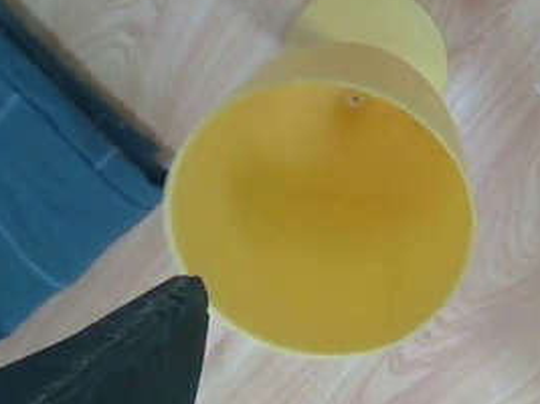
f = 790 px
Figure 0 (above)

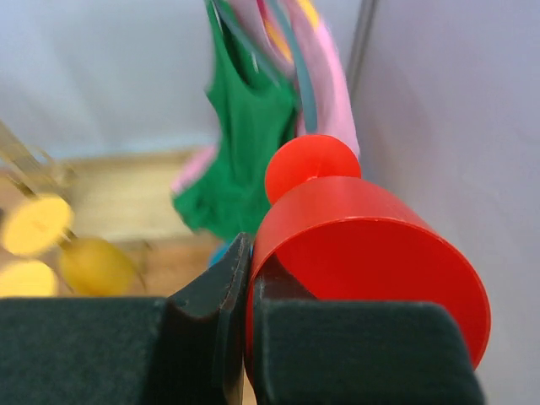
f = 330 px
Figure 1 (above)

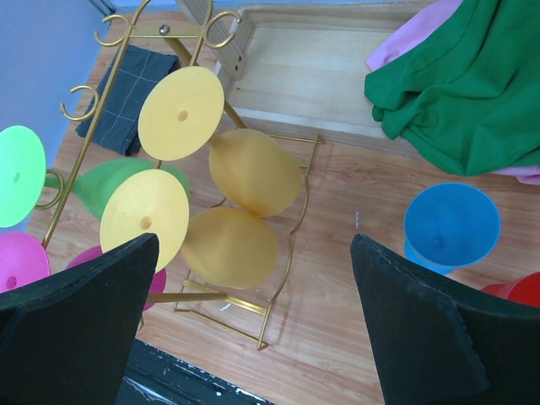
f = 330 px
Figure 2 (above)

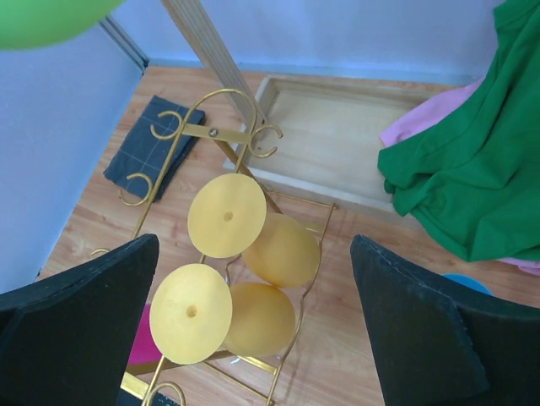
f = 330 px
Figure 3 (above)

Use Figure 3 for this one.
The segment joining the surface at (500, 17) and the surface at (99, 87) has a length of 90cm.
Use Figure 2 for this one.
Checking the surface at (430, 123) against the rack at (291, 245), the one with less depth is the surface at (430, 123).
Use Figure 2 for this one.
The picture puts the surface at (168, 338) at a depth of 56cm.
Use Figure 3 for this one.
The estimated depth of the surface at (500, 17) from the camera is 39cm.
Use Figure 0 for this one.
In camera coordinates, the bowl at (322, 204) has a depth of 25cm.
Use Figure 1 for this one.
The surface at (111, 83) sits 74cm from the camera.
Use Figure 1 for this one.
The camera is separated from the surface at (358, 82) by 76cm.
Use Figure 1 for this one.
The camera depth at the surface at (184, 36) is 67cm.
